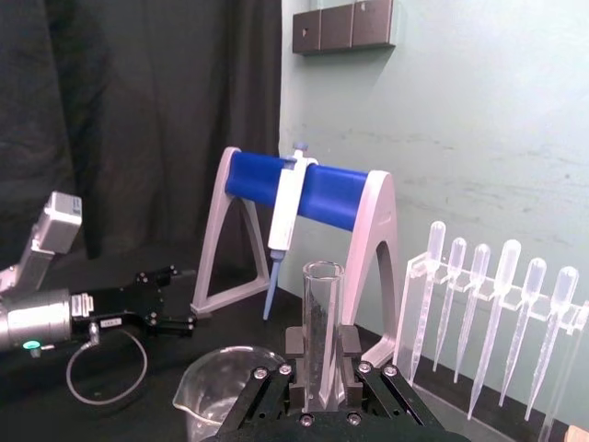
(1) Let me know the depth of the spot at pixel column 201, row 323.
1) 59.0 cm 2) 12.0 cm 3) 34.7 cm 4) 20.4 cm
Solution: 1
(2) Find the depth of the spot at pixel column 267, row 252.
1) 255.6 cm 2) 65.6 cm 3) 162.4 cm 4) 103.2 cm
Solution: 4
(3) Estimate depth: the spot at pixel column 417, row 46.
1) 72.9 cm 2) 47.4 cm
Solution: 1
